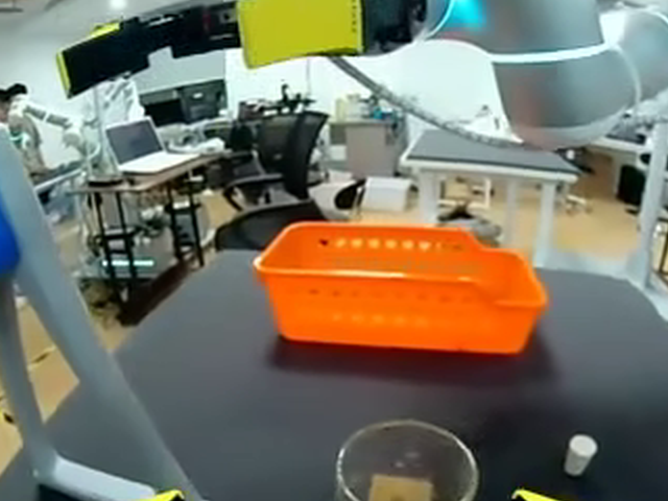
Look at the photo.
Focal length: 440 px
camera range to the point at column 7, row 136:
177 millimeters
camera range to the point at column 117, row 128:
2028 millimeters
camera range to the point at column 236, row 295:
581 millimeters
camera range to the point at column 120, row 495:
257 millimeters
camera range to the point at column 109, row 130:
1982 millimeters
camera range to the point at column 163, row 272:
2447 millimeters
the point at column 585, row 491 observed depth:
255 millimeters
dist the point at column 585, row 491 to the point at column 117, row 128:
2341 millimeters
